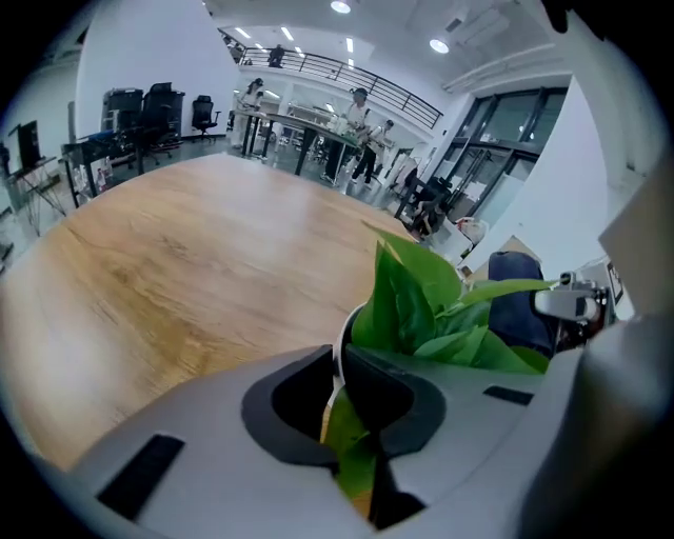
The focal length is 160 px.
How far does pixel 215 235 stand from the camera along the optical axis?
24.4 centimetres

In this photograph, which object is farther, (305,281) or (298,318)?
(305,281)

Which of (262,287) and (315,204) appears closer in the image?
(262,287)

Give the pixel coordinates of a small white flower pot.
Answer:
(342, 342)

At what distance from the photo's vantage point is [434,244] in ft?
8.31

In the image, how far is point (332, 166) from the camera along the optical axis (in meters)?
2.69

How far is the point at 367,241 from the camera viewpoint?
45.6 cm

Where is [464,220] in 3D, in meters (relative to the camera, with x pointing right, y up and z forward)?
(2.362, 0.876, 2.411)

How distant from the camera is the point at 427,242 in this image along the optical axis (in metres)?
2.63

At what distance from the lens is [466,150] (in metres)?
3.09

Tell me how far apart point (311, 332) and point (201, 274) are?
0.17 metres

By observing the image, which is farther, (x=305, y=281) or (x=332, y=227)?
(x=332, y=227)

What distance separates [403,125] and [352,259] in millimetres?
6616

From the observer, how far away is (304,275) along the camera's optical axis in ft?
0.87

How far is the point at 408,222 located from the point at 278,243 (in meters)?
2.93

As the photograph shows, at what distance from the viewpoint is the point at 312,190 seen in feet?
2.02

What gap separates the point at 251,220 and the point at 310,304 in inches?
9.24

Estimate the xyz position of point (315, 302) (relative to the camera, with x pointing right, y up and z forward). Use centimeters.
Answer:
(-3.3, -5.2, 23.4)
